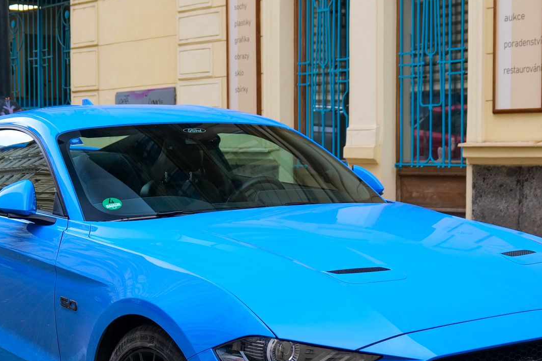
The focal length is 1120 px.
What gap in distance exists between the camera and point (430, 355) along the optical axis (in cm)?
327

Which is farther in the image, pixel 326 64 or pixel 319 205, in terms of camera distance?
pixel 326 64

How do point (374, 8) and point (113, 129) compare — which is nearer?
point (113, 129)

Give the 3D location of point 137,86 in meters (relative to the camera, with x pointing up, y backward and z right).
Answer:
(1.18, -14.15, -1.68)

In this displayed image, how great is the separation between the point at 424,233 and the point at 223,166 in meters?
1.02

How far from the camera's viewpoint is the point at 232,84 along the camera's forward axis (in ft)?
41.2

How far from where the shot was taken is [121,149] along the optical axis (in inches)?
189

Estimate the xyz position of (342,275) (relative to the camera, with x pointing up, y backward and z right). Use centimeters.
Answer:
(-31, -359, 23)

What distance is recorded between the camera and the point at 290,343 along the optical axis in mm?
3336

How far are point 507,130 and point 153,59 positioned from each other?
5.57 meters

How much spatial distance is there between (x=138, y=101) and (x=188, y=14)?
1.60 meters

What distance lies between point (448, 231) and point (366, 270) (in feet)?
2.60

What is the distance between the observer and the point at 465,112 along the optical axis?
34.1 feet

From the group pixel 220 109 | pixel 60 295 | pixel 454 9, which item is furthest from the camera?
pixel 454 9

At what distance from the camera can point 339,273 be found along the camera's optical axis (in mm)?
3604

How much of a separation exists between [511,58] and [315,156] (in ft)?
15.4

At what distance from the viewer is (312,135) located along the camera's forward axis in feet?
39.5

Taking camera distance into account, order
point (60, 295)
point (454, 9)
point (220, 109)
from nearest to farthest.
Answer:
1. point (60, 295)
2. point (220, 109)
3. point (454, 9)

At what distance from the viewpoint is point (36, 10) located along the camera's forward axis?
16.6m

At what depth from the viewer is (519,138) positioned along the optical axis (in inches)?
376

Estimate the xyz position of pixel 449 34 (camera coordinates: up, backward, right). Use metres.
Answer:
(1.36, -10.50, 1.67)

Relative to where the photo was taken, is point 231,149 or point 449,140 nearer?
point 231,149

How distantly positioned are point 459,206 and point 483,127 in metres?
0.99
